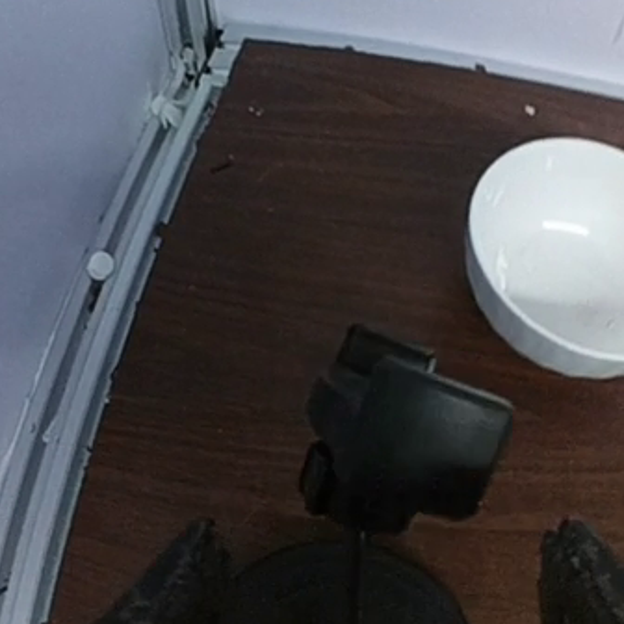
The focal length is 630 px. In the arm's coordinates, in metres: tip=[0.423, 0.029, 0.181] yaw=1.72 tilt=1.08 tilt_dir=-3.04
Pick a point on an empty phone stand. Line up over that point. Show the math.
Empty phone stand: at (402, 439)
Spot straight below the gripper: (357, 603)
Offset right in the picture ≈ 0.002 m
Offset up in the picture ≈ 0.018 m
Picture right, in the arm's axes = (cos(yaw), sin(yaw)) = (cos(1.72), sin(1.72)) = (-0.149, 0.989)
Picture up, in the arm's axes = (-sin(yaw), cos(yaw)) = (-0.989, -0.149)
Move = offset right · picture right + offset up · picture up = 0.002 · (-0.149, 0.989) + 0.018 · (-0.989, -0.149) = (-0.018, -0.001) m
Goal = tip + move = (0.423, 0.029) + (-0.018, -0.001) = (0.405, 0.028) m
Length of the move = √((-0.018)² + (-0.001)²) = 0.018 m
Lined up already (within 0.02 m)? 0.018 < 0.02, so yes
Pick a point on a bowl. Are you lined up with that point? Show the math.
Bowl: at (591, 255)
Spot straight below the gripper: (357, 603)
Offset right in the picture ≈ 0.116 m
Offset up in the picture ≈ 0.164 m
Picture right, in the arm's axes = (cos(yaw), sin(yaw)) = (cos(1.72), sin(1.72)) = (-0.149, 0.989)
Picture up, in the arm's axes = (-sin(yaw), cos(yaw)) = (-0.989, -0.149)
Move = offset right · picture right + offset up · picture up = 0.116 · (-0.149, 0.989) + 0.164 · (-0.989, -0.149) = (-0.179, 0.090) m
Goal = tip + move = (0.423, 0.029) + (-0.179, 0.090) = (0.244, 0.119) m
Length of the move = √((-0.179)² + 0.090²) = 0.200 m
Lined up (within 0.02 m)? 0.200 ≥ 0.02, so no
